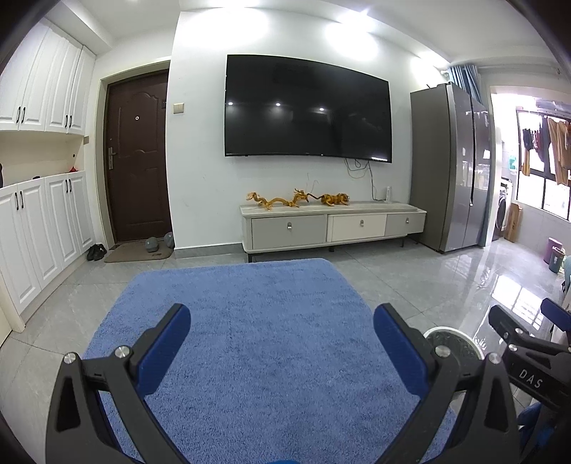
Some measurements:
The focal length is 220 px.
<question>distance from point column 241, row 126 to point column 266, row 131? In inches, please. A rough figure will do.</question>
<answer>8 inches.</answer>
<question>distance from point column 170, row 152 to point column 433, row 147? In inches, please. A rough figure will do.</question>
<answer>96 inches.</answer>
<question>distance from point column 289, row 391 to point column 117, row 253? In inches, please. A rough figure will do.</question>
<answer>92 inches.</answer>
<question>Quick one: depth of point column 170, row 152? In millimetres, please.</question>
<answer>1474 millimetres.</answer>
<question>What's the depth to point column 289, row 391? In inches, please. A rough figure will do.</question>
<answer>10 inches.</answer>
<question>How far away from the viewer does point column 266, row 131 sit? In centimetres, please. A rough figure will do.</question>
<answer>154 centimetres.</answer>
